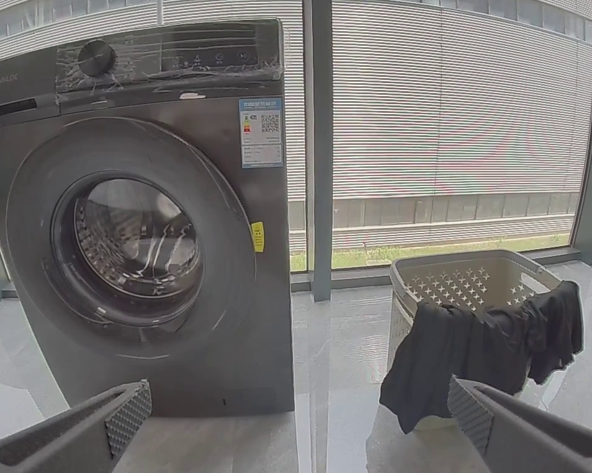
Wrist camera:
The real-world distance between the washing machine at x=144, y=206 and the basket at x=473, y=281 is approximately 0.807 m.
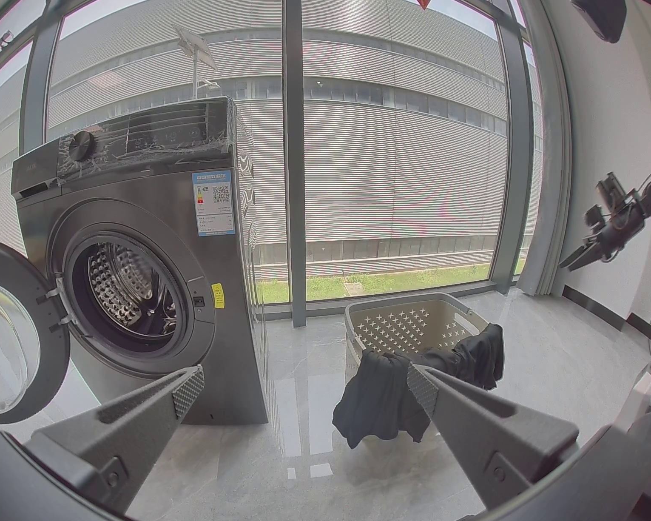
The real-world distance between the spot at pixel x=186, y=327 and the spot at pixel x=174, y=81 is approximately 1.056 m.
